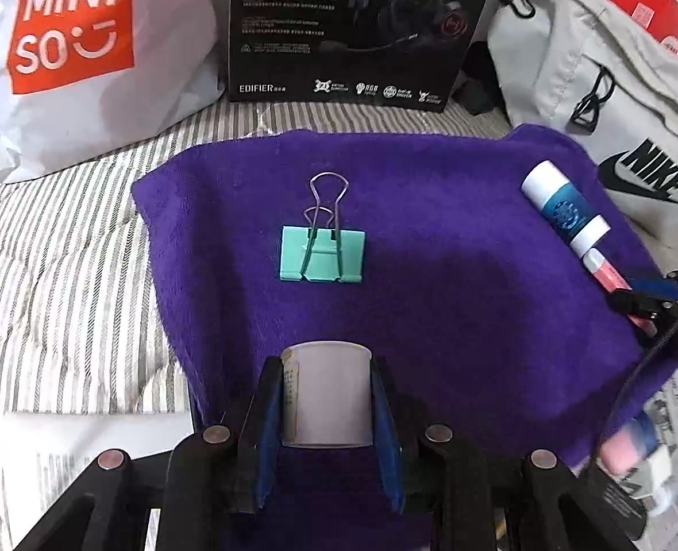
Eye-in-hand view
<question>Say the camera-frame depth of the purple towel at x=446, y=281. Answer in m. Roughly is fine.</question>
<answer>about 0.19 m</answer>
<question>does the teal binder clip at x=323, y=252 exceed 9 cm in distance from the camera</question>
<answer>yep</answer>
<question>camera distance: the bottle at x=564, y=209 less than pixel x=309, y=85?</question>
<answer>yep</answer>
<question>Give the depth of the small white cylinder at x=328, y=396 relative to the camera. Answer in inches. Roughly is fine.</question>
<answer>about 4 in</answer>
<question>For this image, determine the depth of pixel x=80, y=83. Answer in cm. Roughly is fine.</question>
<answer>about 14 cm</answer>
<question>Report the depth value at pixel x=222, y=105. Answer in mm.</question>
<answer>about 268 mm</answer>
